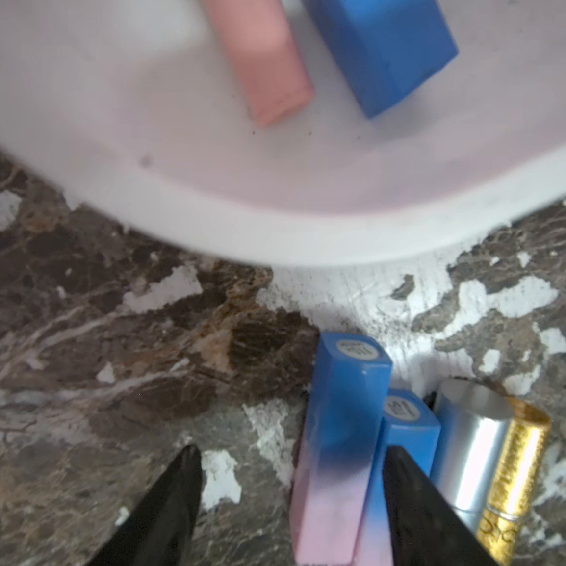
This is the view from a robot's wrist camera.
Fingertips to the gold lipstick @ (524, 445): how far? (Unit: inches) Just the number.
3.2

